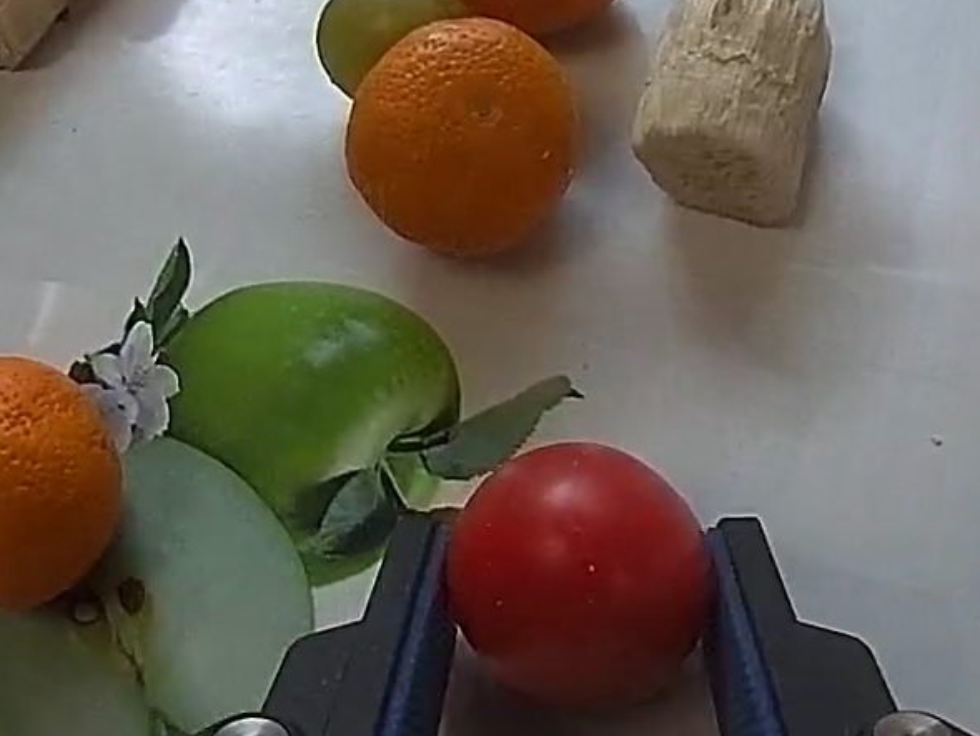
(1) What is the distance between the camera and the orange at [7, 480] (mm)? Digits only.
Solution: 117
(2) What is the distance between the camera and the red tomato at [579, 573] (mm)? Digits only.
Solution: 102
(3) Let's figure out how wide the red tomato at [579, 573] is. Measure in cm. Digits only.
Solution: 2.9
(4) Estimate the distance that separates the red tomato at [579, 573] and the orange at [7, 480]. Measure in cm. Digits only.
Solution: 7.6
